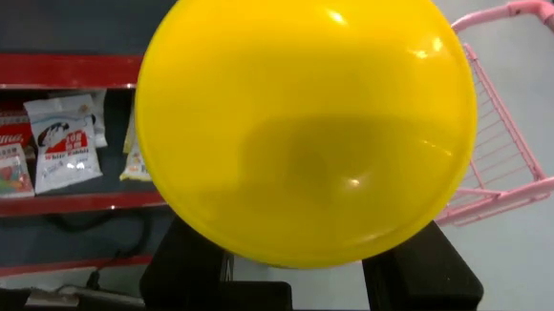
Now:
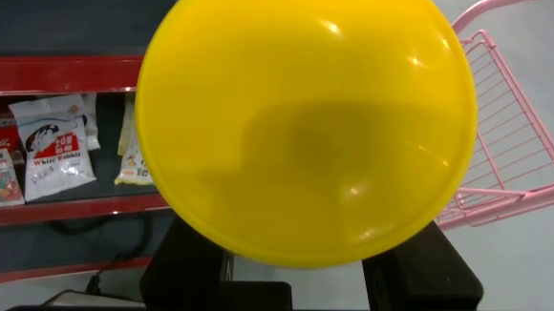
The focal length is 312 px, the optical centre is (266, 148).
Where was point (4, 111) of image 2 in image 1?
[18, 109]
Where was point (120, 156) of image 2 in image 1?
[126, 154]
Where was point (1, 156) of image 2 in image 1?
[14, 151]
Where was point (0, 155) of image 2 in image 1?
[14, 150]
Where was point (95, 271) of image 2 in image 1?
[96, 267]
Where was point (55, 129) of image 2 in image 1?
[66, 126]
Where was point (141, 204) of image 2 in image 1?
[141, 200]
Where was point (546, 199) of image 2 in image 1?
[520, 199]
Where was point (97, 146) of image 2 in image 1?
[105, 144]
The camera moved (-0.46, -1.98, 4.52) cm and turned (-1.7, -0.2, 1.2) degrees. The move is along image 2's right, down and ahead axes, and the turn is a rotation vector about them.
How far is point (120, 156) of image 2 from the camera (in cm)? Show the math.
Match in image 1: (126, 154)
Lens distortion: small
Corrected for the turn = (126, 154) rotated by (1.7, 0.2, -1.2) degrees = (127, 148)
Parallax in y = 148 - 156 = -8 px, too small to triangulate
Depth by eye ≈ 71.9 cm
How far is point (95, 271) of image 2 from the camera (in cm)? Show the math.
Match in image 1: (96, 267)
Lens distortion: small
Corrected for the turn = (96, 267) rotated by (1.7, 0.2, -1.2) degrees = (102, 260)
Parallax in y = 260 - 271 = -11 px
Pixels from centre = 260 - 148 = 112 px
Depth = (focal length · move down - pixels from centre · move ahead) / parallax = (312 · (-1.98) - 112 · 4.52) / (-11) = (-617.76 - 506.24) / (-11) = -1124 / (-11) = 102.2 cm
